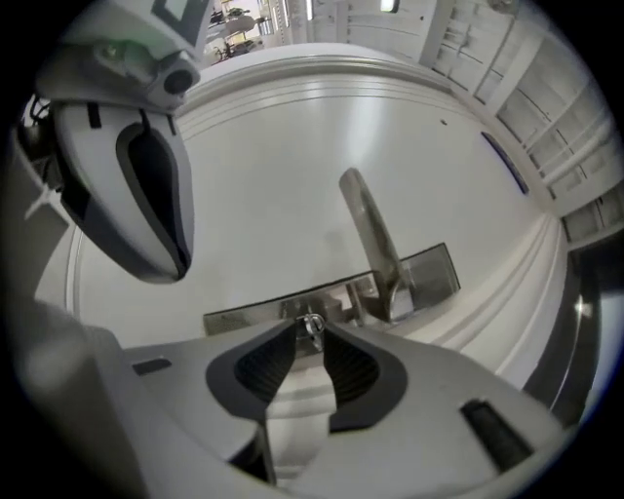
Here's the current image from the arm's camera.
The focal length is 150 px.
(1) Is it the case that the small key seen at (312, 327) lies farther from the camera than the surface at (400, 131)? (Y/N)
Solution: N
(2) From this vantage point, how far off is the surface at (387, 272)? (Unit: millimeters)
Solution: 94 mm
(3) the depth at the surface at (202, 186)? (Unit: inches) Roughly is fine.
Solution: 8 in
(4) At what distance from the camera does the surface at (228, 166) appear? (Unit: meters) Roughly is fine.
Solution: 0.22 m
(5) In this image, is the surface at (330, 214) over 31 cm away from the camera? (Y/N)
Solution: N
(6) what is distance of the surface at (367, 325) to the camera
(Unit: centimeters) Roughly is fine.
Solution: 13 cm
